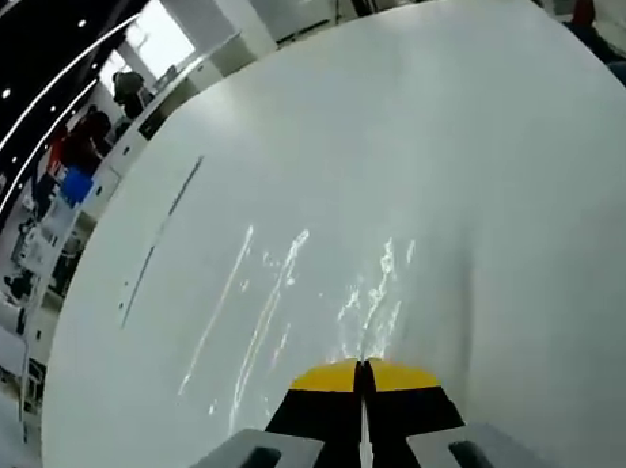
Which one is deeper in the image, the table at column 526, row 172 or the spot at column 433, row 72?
the spot at column 433, row 72

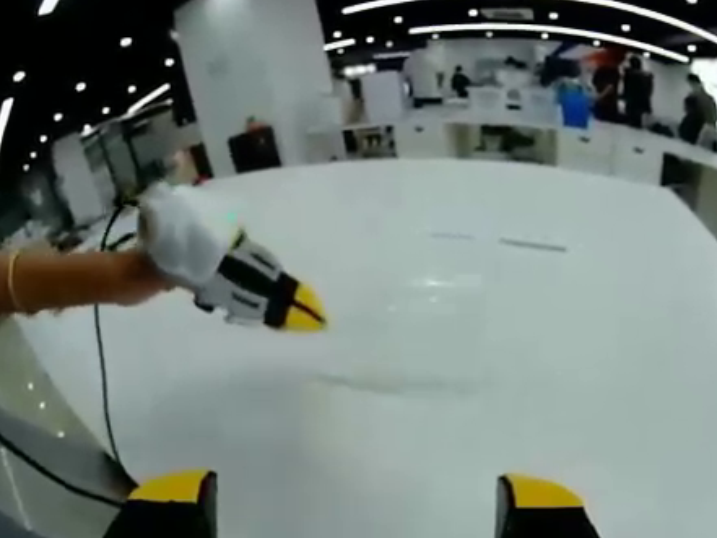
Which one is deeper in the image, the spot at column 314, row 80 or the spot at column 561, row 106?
the spot at column 314, row 80

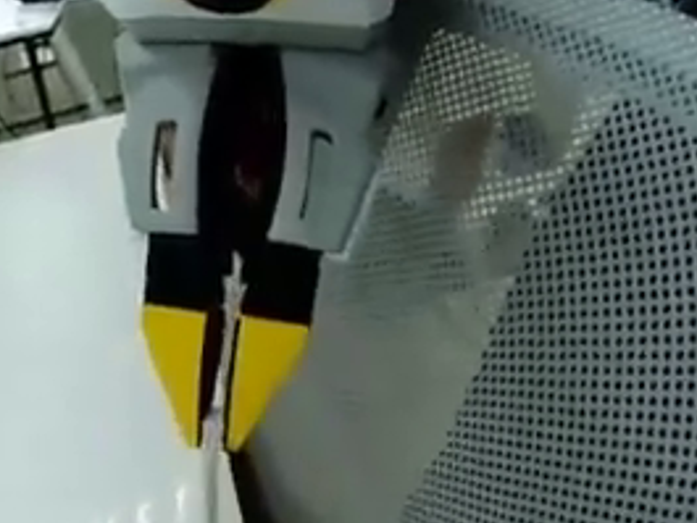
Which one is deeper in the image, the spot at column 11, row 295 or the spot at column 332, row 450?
the spot at column 11, row 295

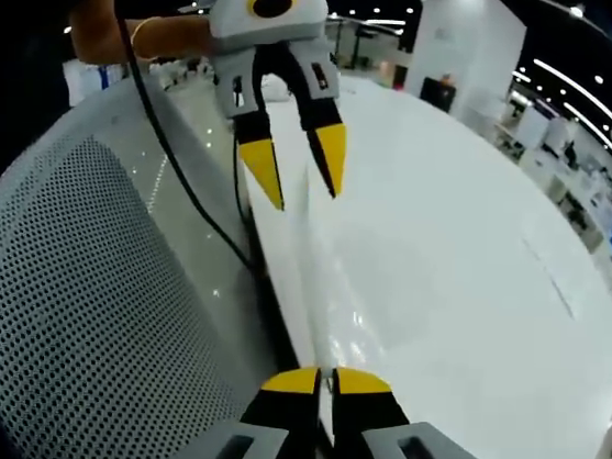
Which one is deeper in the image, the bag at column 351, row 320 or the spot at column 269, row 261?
the spot at column 269, row 261

